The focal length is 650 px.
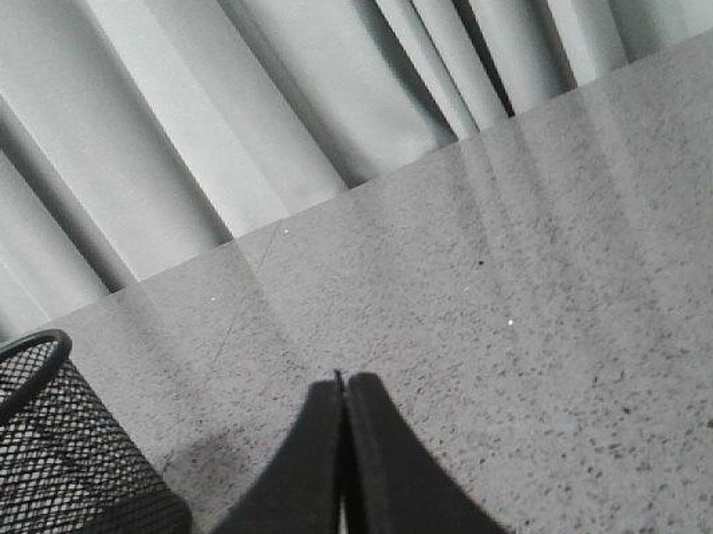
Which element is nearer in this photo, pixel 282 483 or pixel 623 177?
pixel 282 483

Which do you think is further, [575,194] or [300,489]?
[575,194]

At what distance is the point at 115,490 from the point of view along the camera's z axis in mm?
253

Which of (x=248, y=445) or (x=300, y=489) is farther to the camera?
(x=248, y=445)

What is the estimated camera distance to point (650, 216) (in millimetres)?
324

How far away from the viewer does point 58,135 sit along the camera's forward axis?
2.055ft

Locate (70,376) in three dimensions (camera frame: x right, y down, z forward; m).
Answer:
(-0.109, 0.042, 0.252)

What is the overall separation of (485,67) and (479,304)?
0.348 meters

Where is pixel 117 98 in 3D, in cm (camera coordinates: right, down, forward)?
(-23.0, -16.2, 62.7)

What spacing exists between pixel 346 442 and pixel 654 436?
0.156m

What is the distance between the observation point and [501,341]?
292mm

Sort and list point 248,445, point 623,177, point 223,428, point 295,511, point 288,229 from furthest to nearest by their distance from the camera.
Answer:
point 288,229 → point 623,177 → point 223,428 → point 248,445 → point 295,511

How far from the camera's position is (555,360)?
0.867 feet

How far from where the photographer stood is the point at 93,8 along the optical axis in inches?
22.92

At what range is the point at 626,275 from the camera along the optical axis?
0.956ft

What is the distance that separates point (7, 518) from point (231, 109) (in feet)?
1.428

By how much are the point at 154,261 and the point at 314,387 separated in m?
0.614

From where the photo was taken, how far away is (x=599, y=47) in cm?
57.0

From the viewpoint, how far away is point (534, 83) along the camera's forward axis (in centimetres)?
60.2

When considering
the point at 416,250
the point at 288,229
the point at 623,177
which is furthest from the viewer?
the point at 288,229

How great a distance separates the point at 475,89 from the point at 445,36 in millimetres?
53

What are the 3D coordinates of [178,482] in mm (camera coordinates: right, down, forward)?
(-85, 103, 317)
